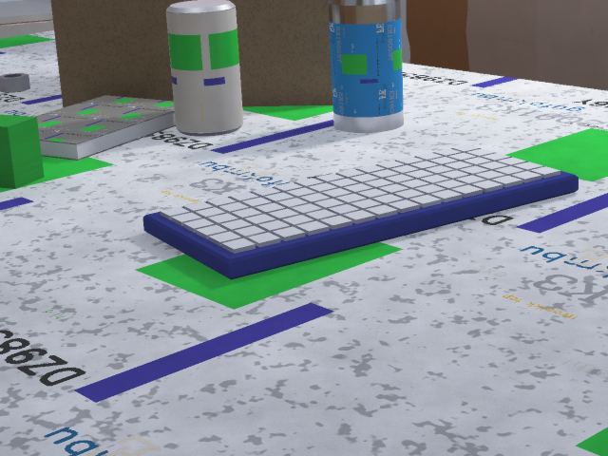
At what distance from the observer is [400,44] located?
1.135 metres

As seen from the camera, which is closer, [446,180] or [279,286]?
[279,286]

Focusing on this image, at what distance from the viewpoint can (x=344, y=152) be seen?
1073mm

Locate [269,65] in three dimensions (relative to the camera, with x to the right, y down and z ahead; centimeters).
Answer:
(-3.6, -17.0, 126.1)

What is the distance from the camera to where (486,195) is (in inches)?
34.50

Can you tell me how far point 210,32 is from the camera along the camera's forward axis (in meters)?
1.127

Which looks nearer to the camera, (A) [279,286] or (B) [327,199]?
(A) [279,286]

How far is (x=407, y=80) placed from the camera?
1.372 m

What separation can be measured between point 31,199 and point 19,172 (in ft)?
0.155

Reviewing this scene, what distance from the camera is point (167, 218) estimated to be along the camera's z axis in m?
0.861

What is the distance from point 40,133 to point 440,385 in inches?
25.00

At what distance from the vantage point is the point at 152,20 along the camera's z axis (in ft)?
4.152

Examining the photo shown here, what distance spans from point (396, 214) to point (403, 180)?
7.7cm

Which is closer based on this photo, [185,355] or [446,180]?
[185,355]

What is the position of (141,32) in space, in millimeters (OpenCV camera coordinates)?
(-171, -205, 1272)

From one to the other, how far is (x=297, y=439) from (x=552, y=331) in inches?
7.10

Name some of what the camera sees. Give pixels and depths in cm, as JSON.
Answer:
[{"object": "nut", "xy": [14, 83], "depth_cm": 142.0}, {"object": "can", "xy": [205, 66], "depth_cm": 113.5}]

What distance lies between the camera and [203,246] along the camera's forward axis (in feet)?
2.622
